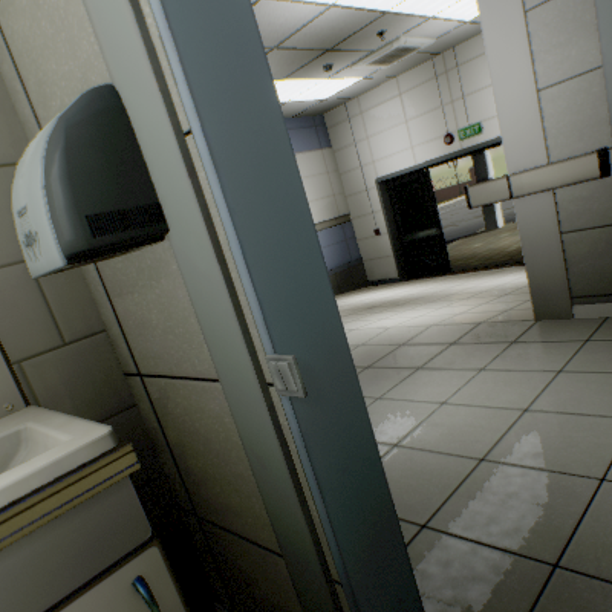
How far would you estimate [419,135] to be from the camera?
956cm

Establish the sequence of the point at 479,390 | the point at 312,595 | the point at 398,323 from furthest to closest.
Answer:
the point at 398,323
the point at 479,390
the point at 312,595

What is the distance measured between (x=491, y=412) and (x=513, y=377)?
47cm

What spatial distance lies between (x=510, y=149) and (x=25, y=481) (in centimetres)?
368

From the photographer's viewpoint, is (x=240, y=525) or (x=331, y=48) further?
(x=331, y=48)

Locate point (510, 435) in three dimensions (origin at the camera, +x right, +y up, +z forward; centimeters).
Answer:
(99, -64, 230)

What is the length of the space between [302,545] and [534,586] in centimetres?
85

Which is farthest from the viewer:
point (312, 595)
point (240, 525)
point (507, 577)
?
point (507, 577)

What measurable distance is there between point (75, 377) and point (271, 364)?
2.61 ft

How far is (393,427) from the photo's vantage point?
2742 mm

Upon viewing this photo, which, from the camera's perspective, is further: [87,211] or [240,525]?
[240,525]

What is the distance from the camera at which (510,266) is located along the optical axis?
29.7ft

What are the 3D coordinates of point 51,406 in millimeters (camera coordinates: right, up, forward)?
(-714, -289, 1388)

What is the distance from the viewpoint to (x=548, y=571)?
1452 millimetres

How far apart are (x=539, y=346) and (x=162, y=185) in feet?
9.89

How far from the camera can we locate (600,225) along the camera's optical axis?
3.34 metres

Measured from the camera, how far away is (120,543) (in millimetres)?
905

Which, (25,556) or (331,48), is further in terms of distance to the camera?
(331,48)

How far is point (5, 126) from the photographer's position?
1.39 m

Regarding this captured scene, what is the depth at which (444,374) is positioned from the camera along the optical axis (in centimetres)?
331

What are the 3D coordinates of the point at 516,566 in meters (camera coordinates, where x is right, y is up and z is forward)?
(0.69, -0.86, 1.51)

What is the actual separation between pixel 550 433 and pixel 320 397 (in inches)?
66.2

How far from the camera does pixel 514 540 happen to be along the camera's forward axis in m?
1.62
